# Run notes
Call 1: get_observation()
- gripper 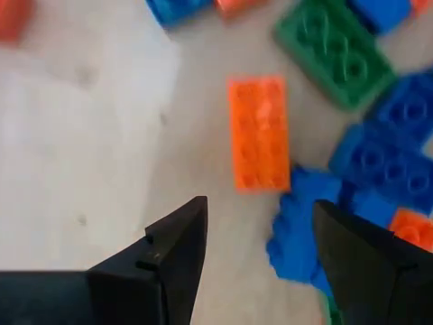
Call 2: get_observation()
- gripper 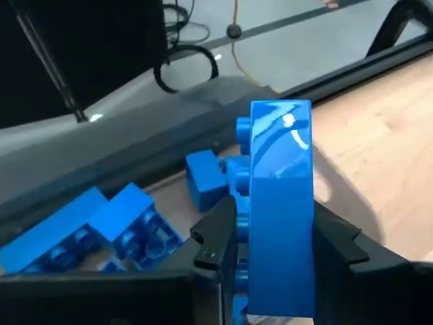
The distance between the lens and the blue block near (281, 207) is 8.4cm.
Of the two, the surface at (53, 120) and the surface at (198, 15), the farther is the surface at (198, 15).
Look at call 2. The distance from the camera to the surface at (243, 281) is 8.4cm.
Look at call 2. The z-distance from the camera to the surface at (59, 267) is 17.7cm.
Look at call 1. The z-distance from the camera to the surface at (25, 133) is 18.5cm.
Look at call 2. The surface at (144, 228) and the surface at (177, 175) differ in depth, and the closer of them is the surface at (144, 228).
